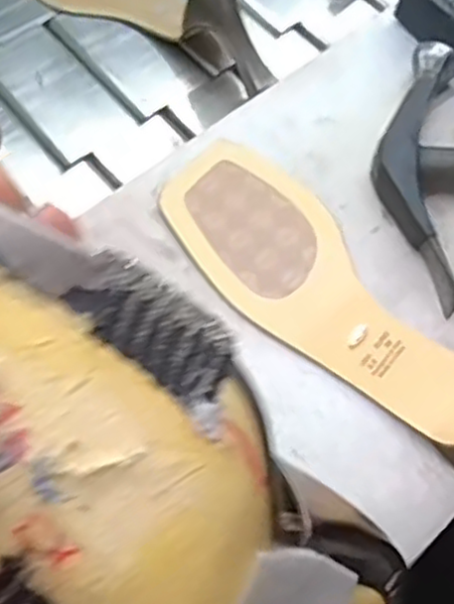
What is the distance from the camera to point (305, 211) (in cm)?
40.3

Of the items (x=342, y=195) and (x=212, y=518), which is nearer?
(x=212, y=518)

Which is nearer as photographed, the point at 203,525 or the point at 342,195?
the point at 203,525

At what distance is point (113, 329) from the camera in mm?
151

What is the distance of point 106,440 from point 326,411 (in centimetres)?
22.0

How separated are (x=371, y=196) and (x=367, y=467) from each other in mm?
157

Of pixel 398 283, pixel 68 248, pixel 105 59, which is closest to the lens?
pixel 68 248

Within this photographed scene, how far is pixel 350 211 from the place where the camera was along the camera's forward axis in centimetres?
40.8

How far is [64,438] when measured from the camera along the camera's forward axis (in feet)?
0.479

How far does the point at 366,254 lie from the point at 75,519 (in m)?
0.277

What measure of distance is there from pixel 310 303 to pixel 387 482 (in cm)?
9.9

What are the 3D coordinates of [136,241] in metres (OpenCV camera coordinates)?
(-0.049, -0.033, 0.400)

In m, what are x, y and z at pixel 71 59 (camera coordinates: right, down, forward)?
(-0.114, -0.178, 0.538)

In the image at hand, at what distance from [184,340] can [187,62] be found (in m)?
0.428

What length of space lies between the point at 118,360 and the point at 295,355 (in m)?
0.222

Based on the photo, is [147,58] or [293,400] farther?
[147,58]

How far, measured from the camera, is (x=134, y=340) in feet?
0.500

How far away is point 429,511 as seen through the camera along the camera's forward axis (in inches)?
13.06

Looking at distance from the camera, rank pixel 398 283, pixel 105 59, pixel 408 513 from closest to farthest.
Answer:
pixel 408 513 < pixel 398 283 < pixel 105 59

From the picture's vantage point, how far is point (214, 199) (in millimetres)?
407

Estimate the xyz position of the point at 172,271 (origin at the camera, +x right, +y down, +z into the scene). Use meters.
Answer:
(-0.029, -0.016, 0.389)

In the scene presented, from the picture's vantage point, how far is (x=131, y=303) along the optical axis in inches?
6.03

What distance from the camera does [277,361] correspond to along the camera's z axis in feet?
1.197
